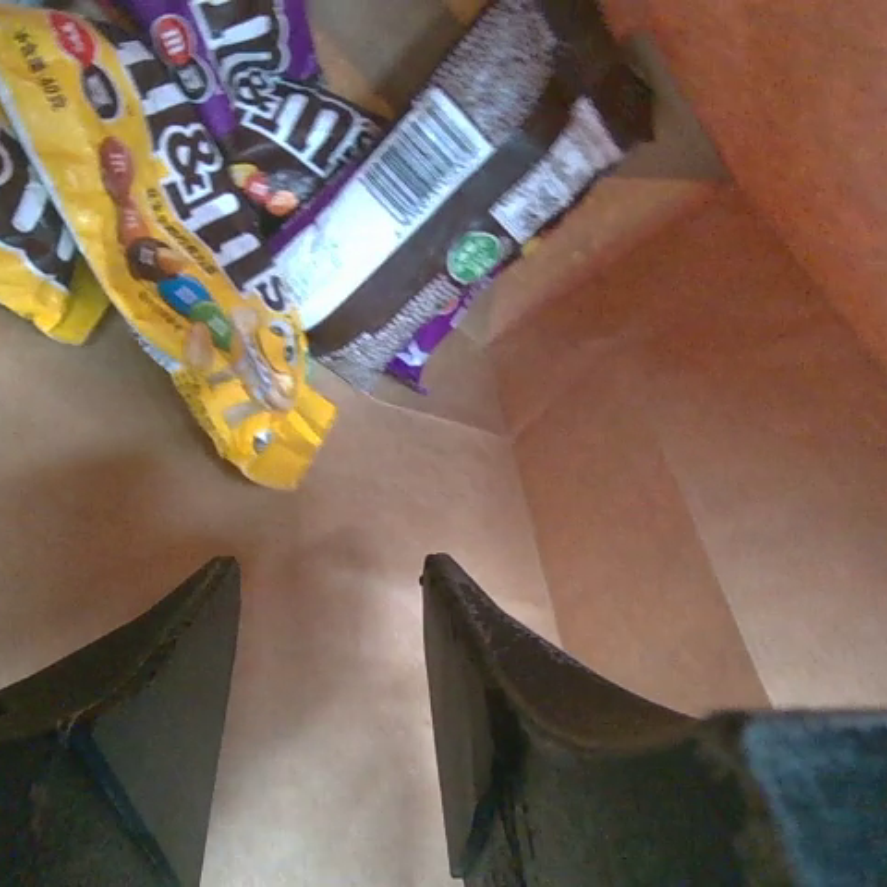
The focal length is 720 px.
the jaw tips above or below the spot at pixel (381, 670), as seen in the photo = Above.
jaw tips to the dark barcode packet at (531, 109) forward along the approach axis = 11.1 centimetres.
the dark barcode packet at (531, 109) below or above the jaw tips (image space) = Above.
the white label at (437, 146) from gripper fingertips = 11.5 centimetres.
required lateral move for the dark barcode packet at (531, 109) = Right.
